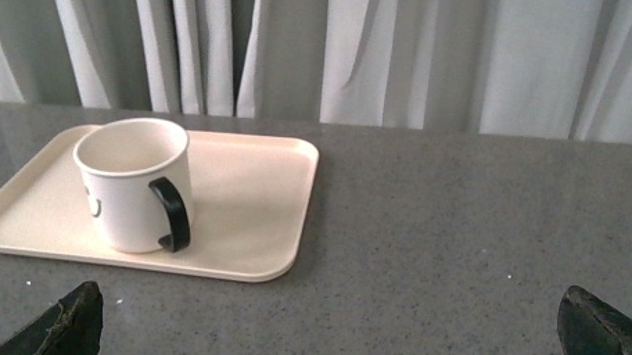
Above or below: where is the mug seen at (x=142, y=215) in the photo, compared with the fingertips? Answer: above
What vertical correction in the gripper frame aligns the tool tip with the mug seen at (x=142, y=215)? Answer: 0.180m down
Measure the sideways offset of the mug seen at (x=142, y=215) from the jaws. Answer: 0.125m to the left
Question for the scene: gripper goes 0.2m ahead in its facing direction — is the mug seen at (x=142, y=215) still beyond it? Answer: yes
